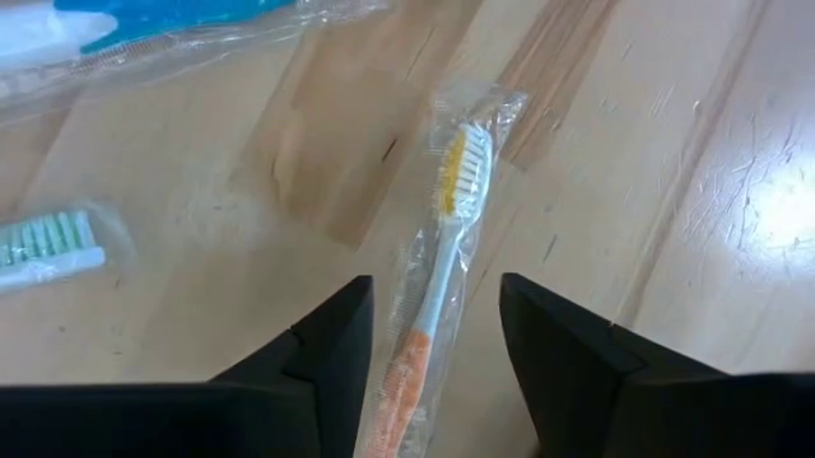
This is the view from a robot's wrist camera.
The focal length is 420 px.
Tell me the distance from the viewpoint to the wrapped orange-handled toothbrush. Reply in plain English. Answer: From the look of it, the wrapped orange-handled toothbrush is 12.2 centimetres from the camera.
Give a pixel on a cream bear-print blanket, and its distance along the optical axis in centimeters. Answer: I can't find the cream bear-print blanket in this picture.
